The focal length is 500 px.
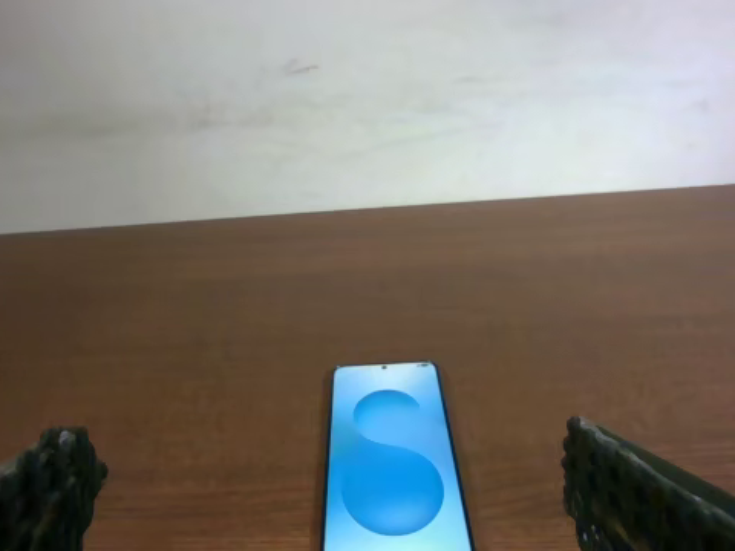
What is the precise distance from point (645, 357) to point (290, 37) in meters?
0.446

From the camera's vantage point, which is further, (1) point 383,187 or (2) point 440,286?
(1) point 383,187

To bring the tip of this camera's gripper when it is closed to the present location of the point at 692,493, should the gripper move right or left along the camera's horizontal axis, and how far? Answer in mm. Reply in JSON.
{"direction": "right", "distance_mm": 50}

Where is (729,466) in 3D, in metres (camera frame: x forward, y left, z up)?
(0.291, -0.203, -0.107)

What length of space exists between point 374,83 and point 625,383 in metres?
0.387

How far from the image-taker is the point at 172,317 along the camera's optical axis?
44.1cm

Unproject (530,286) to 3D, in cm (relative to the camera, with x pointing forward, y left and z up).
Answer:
(45.9, -14.6, -1.0)

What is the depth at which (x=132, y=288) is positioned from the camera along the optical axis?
1.596 ft

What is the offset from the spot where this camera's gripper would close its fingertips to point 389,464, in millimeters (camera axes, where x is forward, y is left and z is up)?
(193, -20, -75)

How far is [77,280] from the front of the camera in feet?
1.652

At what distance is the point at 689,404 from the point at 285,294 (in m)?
0.321

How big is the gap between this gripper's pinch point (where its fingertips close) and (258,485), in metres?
0.218

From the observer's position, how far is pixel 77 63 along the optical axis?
0.520 m

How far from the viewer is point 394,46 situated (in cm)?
53.1

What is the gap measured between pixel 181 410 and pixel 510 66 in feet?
1.564

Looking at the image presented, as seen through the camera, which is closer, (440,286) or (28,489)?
(28,489)

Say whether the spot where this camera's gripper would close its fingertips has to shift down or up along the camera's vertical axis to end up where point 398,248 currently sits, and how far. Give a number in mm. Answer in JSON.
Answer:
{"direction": "up", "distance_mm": 62}

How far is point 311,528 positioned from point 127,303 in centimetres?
30.2

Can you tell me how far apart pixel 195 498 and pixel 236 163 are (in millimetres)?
407

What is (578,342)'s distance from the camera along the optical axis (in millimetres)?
390

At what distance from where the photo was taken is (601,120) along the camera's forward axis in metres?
0.583

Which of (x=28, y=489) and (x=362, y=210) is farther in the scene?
(x=362, y=210)

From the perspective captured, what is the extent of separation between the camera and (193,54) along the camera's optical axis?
0.524m

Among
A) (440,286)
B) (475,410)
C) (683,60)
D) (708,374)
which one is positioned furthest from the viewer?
(683,60)

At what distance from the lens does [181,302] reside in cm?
46.0

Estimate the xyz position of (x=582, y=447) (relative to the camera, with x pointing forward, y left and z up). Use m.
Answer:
(0.093, -0.039, -0.031)

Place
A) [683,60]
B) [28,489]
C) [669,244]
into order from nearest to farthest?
[28,489] < [669,244] < [683,60]
